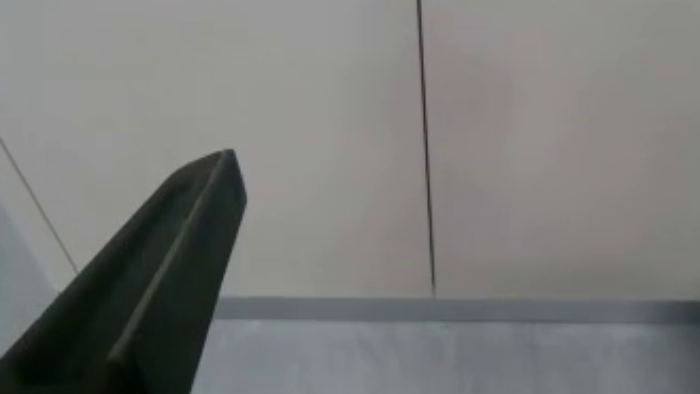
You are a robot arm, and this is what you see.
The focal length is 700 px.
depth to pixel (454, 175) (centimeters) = 68.2
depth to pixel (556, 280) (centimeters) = 78.3
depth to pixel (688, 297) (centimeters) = 77.9
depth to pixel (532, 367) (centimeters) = 87.3
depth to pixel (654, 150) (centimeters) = 62.8
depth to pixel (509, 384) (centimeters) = 85.9
